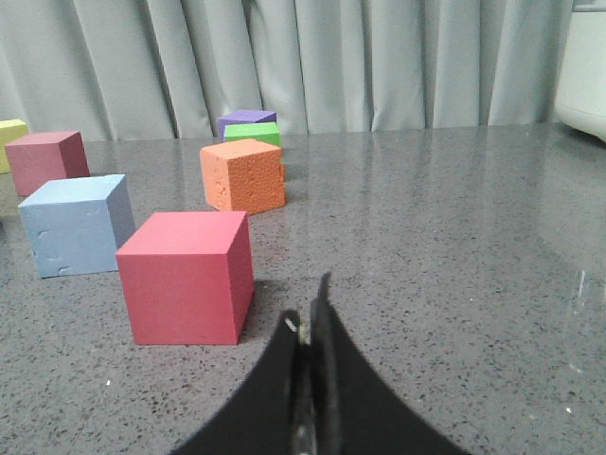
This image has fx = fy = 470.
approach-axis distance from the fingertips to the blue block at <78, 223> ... 22.4cm
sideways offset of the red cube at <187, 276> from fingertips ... left 6.5cm
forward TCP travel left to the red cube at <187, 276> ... 12.8cm
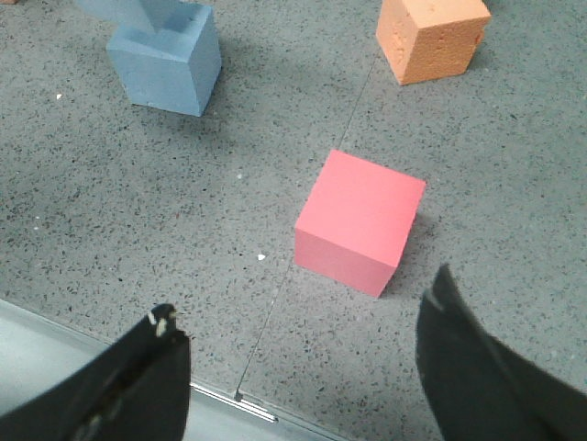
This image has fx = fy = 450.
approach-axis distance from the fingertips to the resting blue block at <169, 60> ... 24.0cm
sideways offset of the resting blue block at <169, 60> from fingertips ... left 9.1cm
